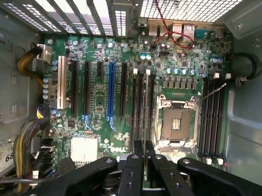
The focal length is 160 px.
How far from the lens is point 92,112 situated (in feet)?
0.916

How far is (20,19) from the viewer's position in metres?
0.208

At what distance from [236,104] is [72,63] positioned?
0.925ft

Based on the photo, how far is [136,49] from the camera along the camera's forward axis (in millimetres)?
275

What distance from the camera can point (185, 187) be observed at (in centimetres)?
7.4

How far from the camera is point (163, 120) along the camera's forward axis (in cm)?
28.1

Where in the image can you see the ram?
(145, 106)

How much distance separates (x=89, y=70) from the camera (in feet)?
0.866

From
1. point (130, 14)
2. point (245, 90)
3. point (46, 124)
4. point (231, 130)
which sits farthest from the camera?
point (231, 130)

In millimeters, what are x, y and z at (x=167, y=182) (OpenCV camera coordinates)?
(18, 41, 78)

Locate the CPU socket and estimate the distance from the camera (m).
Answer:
(175,122), 0.284 m

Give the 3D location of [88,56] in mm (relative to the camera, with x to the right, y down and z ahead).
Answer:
(-71, -73, 273)

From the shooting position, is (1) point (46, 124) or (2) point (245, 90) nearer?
(1) point (46, 124)

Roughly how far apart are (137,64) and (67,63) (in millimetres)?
116

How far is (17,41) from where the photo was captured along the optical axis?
21.5 centimetres

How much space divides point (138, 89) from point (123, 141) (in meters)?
0.095

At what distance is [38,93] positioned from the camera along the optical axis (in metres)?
0.265
